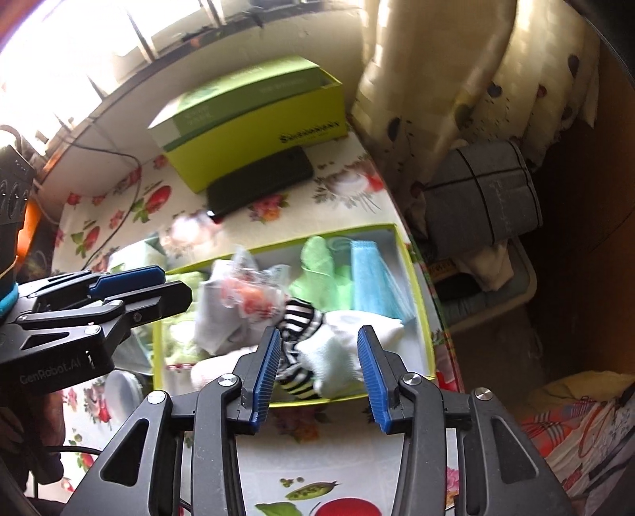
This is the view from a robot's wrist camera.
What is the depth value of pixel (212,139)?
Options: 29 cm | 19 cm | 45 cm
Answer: 29 cm
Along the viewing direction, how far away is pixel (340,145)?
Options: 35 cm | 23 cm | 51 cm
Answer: 35 cm
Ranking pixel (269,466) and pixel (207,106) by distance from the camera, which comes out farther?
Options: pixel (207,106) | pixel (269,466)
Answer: pixel (207,106)
